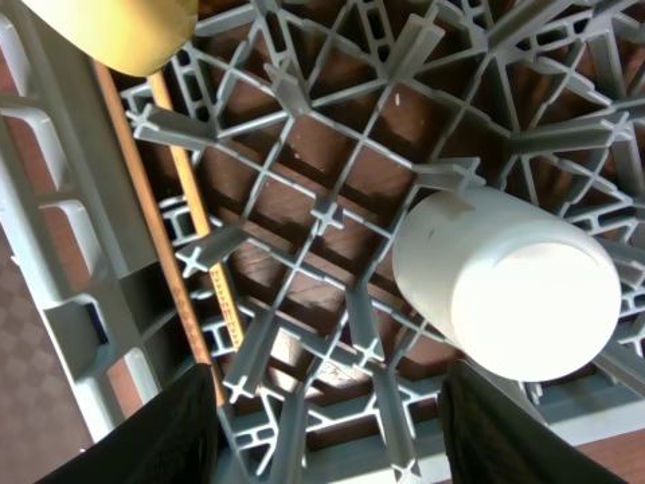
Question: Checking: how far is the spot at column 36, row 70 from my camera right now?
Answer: 18.1 centimetres.

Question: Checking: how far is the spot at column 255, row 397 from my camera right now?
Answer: 26.9 centimetres.

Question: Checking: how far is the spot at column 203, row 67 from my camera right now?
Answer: 22.6 centimetres.

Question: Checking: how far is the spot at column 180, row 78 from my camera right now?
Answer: 22.4 centimetres.

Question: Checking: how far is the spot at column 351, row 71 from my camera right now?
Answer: 23.3 centimetres.

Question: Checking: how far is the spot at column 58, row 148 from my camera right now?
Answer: 18.4 centimetres.

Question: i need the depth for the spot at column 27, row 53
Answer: 17.9 centimetres.

